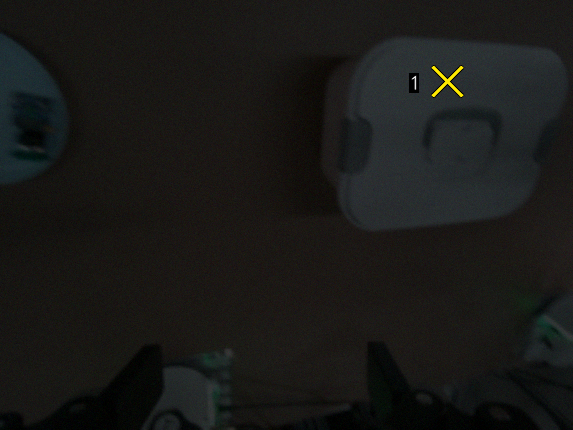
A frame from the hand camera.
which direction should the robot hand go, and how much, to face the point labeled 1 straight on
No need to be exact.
Right: 8 inches, up: 8 inches.
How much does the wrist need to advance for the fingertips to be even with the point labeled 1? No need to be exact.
10 inches.
